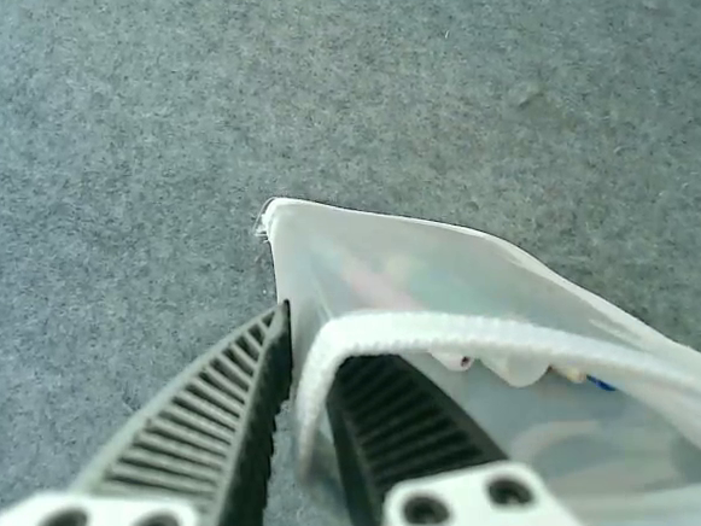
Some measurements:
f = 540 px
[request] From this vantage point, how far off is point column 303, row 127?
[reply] 283mm
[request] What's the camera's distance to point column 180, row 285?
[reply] 262mm
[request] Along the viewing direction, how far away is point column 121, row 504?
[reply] 71mm
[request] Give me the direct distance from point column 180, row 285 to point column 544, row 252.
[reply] 181mm
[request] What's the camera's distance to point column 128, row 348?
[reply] 254mm
